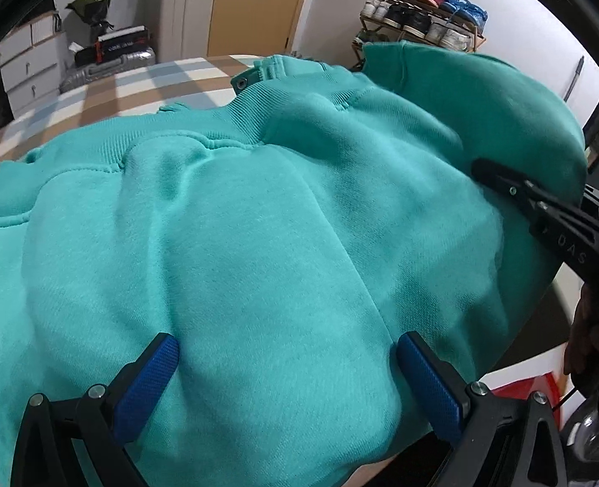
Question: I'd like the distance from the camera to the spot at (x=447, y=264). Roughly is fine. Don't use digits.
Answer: eleven centimetres

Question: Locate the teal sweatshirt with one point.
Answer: (x=246, y=229)

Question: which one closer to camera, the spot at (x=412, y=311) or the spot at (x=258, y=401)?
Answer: the spot at (x=258, y=401)

